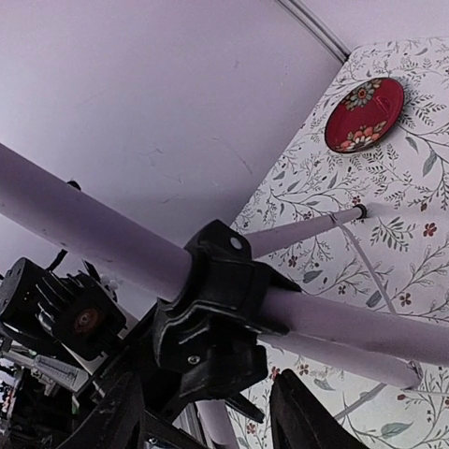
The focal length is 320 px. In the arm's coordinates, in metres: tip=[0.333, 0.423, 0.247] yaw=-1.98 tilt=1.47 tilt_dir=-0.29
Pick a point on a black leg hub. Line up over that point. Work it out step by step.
Black leg hub: at (215, 313)
Where the gripper would land: (430, 430)
Offset right in the image ~ 0.018 m (measured parallel to the ground, though from here the point appears left of the landing spot)
Offset up in the image ~ 0.013 m
Image right, in the arm's axes = (cos(yaw), sin(yaw)) = (cos(-1.98), sin(-1.98)) = (-0.398, -0.917)
Image up, in the arm's axes = (-sin(yaw), cos(yaw)) = (0.917, -0.398)
Move = offset right * image right + offset up * image up = 0.018 * (-0.398, -0.917) + 0.013 * (0.917, -0.398) = (0.005, -0.022) m
Goal = tip + move = (0.333, 0.423) + (0.005, -0.022) = (0.338, 0.401) m
Length of the move = sqrt(0.005**2 + (-0.022)**2) = 0.023 m
Lined up before moving (within 0.02 m)? 0.023 >= 0.02, so no
